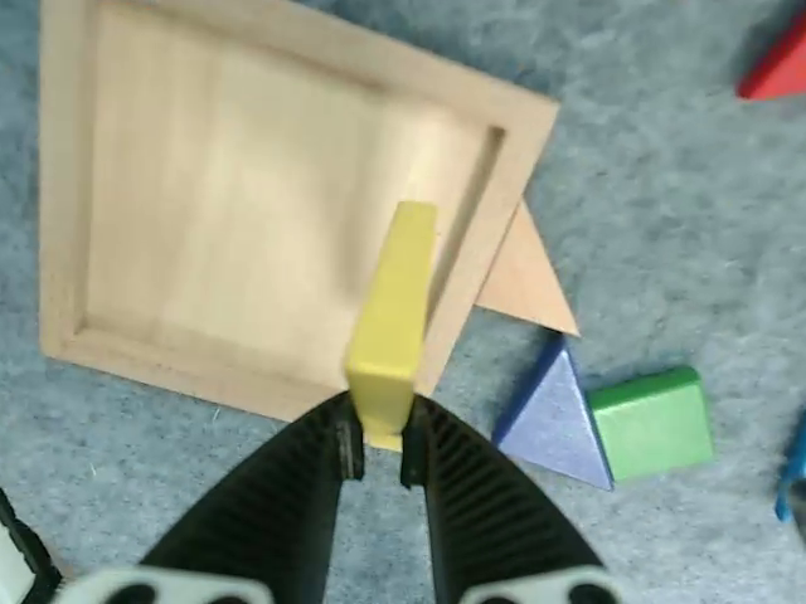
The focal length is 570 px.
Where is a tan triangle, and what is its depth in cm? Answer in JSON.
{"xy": [524, 283], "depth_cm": 16.2}
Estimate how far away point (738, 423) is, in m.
0.197
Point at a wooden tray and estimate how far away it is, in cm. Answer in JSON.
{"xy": [66, 175], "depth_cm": 15.0}
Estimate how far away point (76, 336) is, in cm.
17.7
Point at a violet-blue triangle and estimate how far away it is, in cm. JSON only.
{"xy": [554, 423], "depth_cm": 18.8}
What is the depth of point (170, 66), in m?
0.143
